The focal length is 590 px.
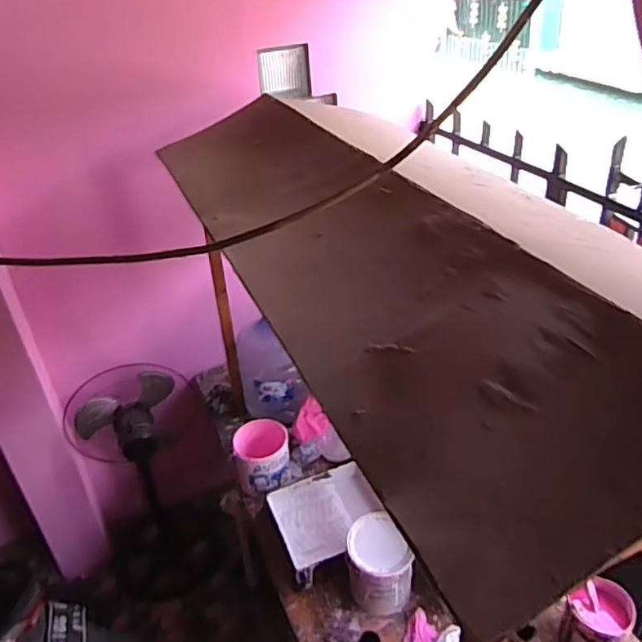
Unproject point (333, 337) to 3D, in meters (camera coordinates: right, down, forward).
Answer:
(0.020, 0.022, 0.915)

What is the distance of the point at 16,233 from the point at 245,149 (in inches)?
34.59

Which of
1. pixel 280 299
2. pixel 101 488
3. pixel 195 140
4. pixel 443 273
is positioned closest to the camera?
pixel 443 273

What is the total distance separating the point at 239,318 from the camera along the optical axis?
214.5cm

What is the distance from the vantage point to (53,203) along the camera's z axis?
1979mm

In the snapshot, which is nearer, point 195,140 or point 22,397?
point 195,140

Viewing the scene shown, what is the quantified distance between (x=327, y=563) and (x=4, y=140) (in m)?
1.626

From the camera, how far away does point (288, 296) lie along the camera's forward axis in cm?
103.3

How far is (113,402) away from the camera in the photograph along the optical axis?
2309 mm

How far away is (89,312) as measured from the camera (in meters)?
2.270

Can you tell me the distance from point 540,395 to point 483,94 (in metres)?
1.612

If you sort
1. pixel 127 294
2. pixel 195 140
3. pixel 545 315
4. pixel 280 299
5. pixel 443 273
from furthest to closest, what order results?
1. pixel 127 294
2. pixel 195 140
3. pixel 280 299
4. pixel 443 273
5. pixel 545 315

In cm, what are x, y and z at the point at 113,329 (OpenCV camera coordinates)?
(-81.7, 2.4, 233.9)

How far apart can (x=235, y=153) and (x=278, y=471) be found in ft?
3.440

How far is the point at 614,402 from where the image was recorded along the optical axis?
668mm

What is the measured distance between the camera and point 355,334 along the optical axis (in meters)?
0.908

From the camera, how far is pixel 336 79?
87.08 inches

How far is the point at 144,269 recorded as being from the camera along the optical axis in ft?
7.668

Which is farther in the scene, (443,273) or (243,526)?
(243,526)

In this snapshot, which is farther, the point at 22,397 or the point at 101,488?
the point at 101,488

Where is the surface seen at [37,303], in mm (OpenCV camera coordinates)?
(-1032, -73, 2159)

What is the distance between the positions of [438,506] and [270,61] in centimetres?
185.9

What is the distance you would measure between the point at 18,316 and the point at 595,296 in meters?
1.996
